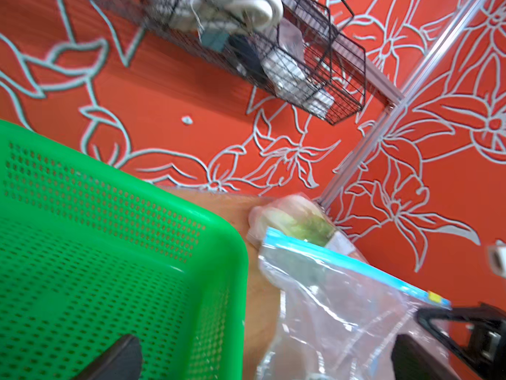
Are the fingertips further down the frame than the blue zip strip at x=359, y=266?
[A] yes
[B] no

[A]

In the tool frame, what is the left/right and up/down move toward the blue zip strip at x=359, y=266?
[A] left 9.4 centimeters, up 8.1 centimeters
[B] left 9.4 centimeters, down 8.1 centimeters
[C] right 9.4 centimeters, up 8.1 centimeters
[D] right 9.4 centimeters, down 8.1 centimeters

[D]

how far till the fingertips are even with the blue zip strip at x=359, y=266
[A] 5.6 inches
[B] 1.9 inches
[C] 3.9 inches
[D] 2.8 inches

[A]

